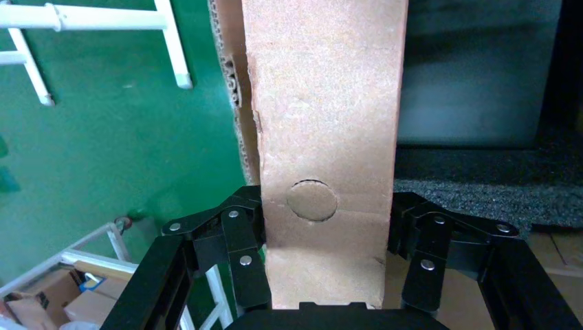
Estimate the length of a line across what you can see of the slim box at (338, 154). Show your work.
Actual size: about 5.4 cm
Opposite edges: (259, 154), (394, 154)
Apparent size = 394 - 259 = 135 px
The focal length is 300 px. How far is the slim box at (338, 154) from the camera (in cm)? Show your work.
Distance = focal length * actual size / apparent size = 300 * 5.4 / 135 = 12.0 cm
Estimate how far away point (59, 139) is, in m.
1.46
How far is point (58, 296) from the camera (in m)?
1.18
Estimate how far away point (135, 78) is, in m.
1.11
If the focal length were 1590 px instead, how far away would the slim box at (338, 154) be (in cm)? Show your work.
Distance = focal length * actual size / apparent size = 1590 * 5.4 / 135 = 63.6 cm
